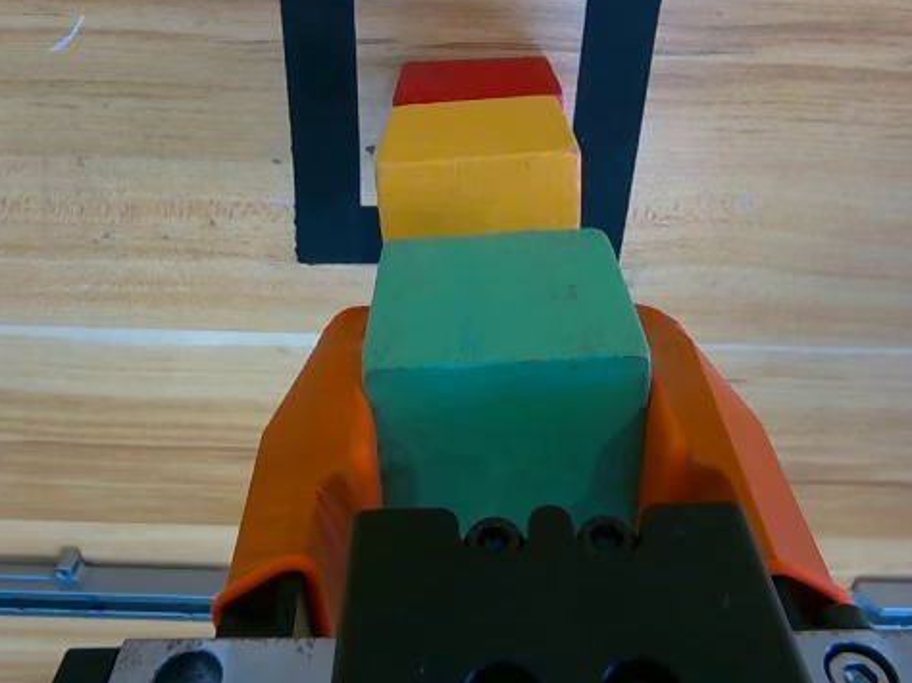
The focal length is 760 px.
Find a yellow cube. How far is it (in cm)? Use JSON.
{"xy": [485, 164], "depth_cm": 14.2}
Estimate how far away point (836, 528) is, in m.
0.300
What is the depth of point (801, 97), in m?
0.215
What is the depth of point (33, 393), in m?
0.268
